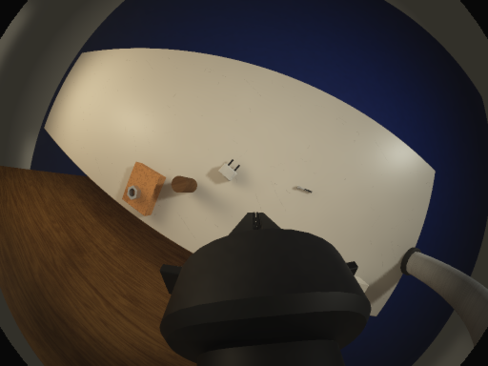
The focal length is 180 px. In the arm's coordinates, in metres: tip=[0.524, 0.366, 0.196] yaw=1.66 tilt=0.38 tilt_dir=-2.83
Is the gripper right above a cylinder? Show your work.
Cylinder: at (184, 184)
Spot straight below the gripper: (258, 201)
Offset right in the picture ≈ -0.148 m
Offset up in the picture ≈ 0.034 m
Picture right, in the arm's axes = (cos(yaw), sin(yaw)) = (cos(1.66), sin(1.66)) = (-0.089, 0.996)
Picture up, in the arm's axes = (-sin(yaw), cos(yaw)) = (-0.996, -0.089)
Move = offset right × picture right + offset up × picture up = -0.148 × (-0.089, 0.996) + 0.034 × (-0.996, -0.089) = (-0.021, -0.150) m
Goal = tip + move = (0.524, 0.366) + (-0.021, -0.150) = (0.503, 0.216) m
Distance to move = √((-0.021)² + (-0.150)²) = 0.151 m
Lined up (within 0.02 m)? 0.151 ≥ 0.02, so no
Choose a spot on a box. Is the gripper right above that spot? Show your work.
Box: at (147, 188)
Spot straight below the gripper: (258, 201)
Offset right in the picture ≈ -0.268 m
Offset up in the picture ≈ 0.026 m
Picture right, in the arm's axes = (cos(yaw), sin(yaw)) = (cos(1.66), sin(1.66)) = (-0.089, 0.996)
Picture up, in the arm's axes = (-sin(yaw), cos(yaw)) = (-0.996, -0.089)
Move = offset right × picture right + offset up × picture up = -0.268 × (-0.089, 0.996) + 0.026 × (-0.996, -0.089) = (-0.002, -0.269) m
Goal = tip + move = (0.524, 0.366) + (-0.002, -0.269) = (0.522, 0.097) m
Distance to move = √((-0.002)² + (-0.269)²) = 0.269 m
Lined up (within 0.02 m)? 0.269 ≥ 0.02, so no
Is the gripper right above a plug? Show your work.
Plug: at (228, 171)
Spot straight below the gripper: (258, 201)
Offset right in the picture ≈ -0.065 m
Offset up in the picture ≈ 0.066 m
Picture right, in the arm's axes = (cos(yaw), sin(yaw)) = (cos(1.66), sin(1.66)) = (-0.089, 0.996)
Picture up, in the arm's axes = (-sin(yaw), cos(yaw)) = (-0.996, -0.089)
Move = offset right × picture right + offset up × picture up = -0.065 × (-0.089, 0.996) + 0.066 × (-0.996, -0.089) = (-0.060, -0.071) m
Goal = tip + move = (0.524, 0.366) + (-0.060, -0.071) = (0.464, 0.295) m
Distance to move = √((-0.060)² + (-0.071)²) = 0.093 m
Lined up (within 0.02 m)? 0.093 ≥ 0.02, so no
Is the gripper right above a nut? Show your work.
Nut: at (132, 193)
Spot straight below the gripper: (258, 201)
Offset right in the picture ≈ -0.315 m
Offset up in the picture ≈ 0.012 m
Picture right, in the arm's axes = (cos(yaw), sin(yaw)) = (cos(1.66), sin(1.66)) = (-0.089, 0.996)
Picture up, in the arm's axes = (-sin(yaw), cos(yaw)) = (-0.996, -0.089)
Move = offset right × picture right + offset up × picture up = -0.315 × (-0.089, 0.996) + 0.012 × (-0.996, -0.089) = (0.016, -0.315) m
Goal = tip + move = (0.524, 0.366) + (0.016, -0.315) = (0.540, 0.051) m
Distance to move = √(0.016² + (-0.315)²) = 0.315 m
Lined up (within 0.02 m)? 0.315 ≥ 0.02, so no
